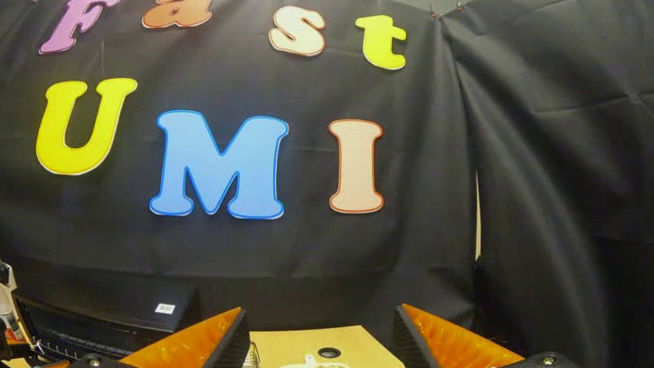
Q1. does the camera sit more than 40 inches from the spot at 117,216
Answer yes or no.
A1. No.

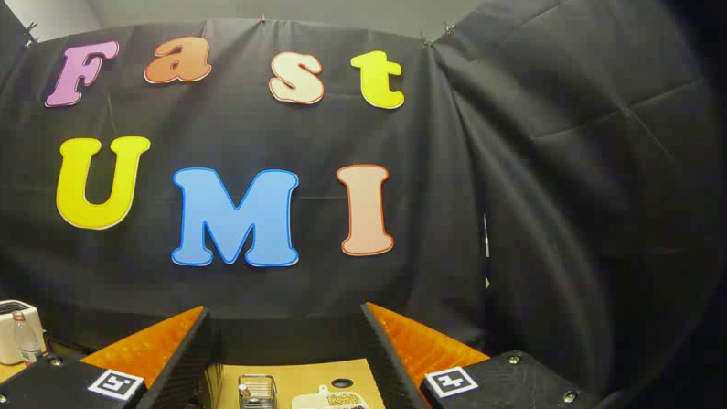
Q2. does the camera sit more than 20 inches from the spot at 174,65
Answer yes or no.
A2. Yes.

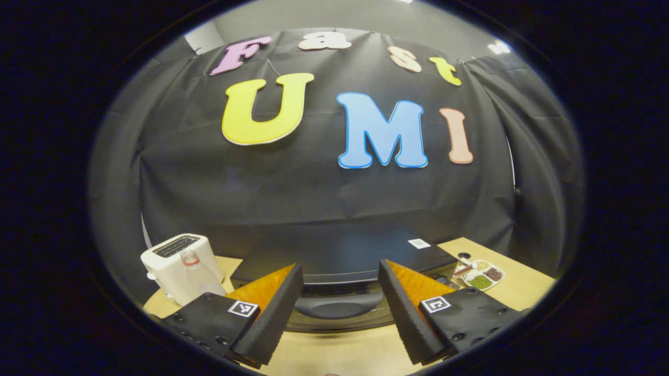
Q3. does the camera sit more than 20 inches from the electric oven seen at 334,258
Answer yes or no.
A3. No.

